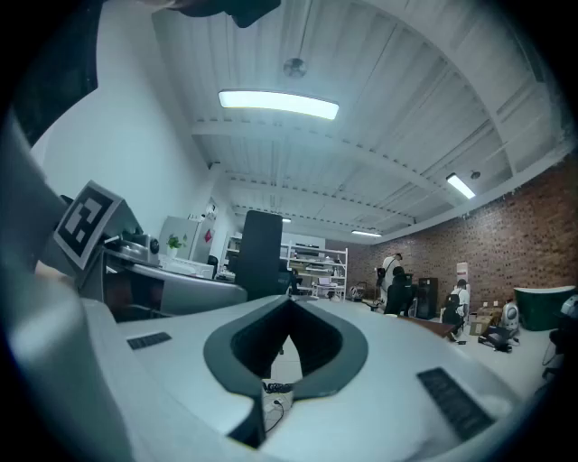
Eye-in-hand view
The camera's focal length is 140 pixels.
Question: Where along the depth axis is the point at 308,231, counting from the camera?
Answer: 4.28 m.

Question: How much distance separates the camera from the point at 315,229?
Answer: 4.31 m.

Question: The point at 297,234 — depth?
Answer: 4.26 m.

